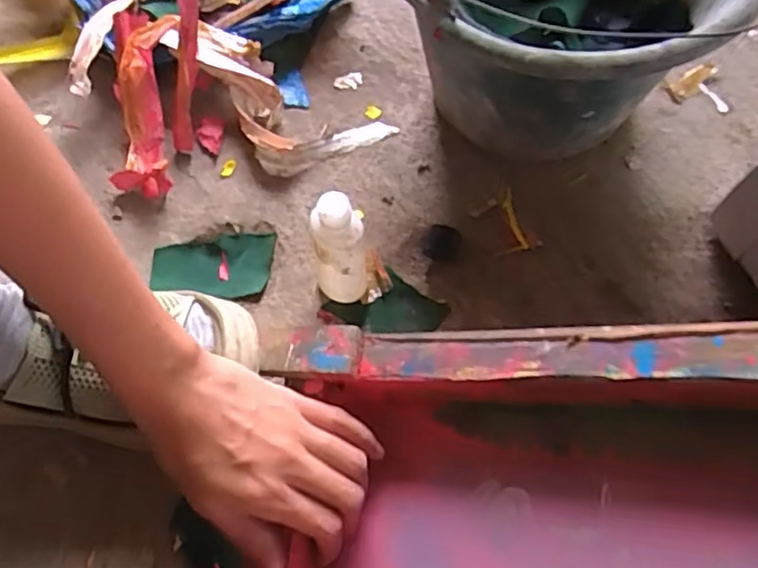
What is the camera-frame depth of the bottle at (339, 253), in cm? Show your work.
Edges: (332, 190), (347, 303)
Actual size parallel to the image plane: about 7.6 cm
Apparent size = sqrt((347 - 332)^2 + (303 - 190)^2) = 114 px
Focal length: about 630 px
Distance from the camera = focal length * actual size / apparent size = 630 * 7.6 / 114 = 42.0 cm
